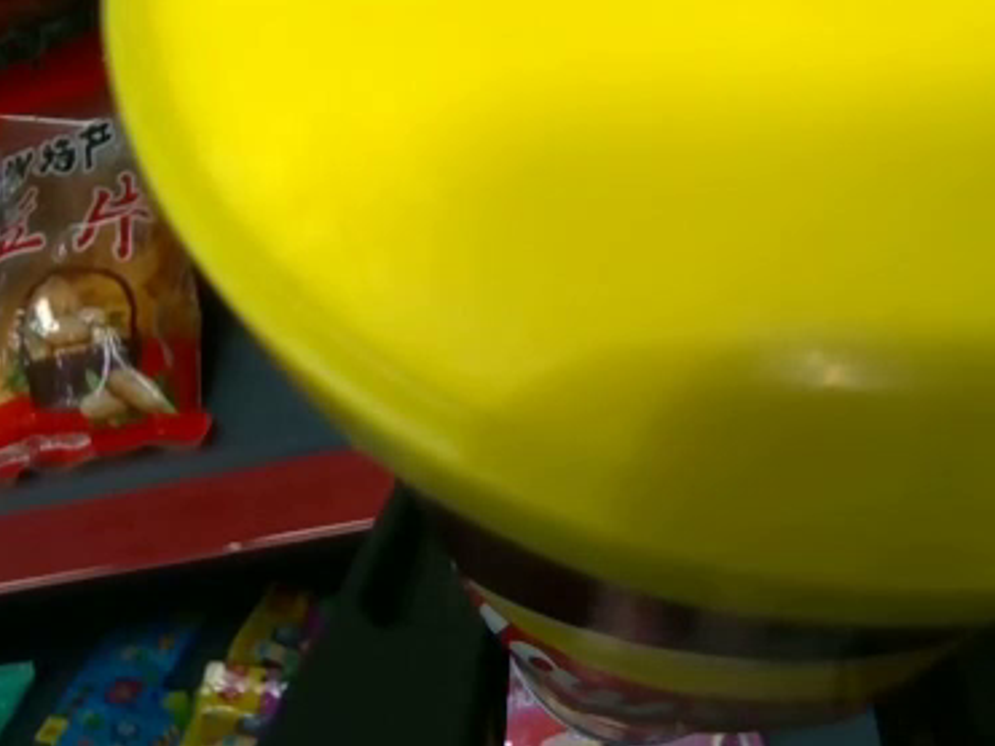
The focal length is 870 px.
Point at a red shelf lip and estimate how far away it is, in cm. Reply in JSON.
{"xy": [296, 500], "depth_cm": 41.2}
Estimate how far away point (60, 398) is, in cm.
43.7
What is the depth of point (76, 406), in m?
0.435
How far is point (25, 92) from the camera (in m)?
0.500
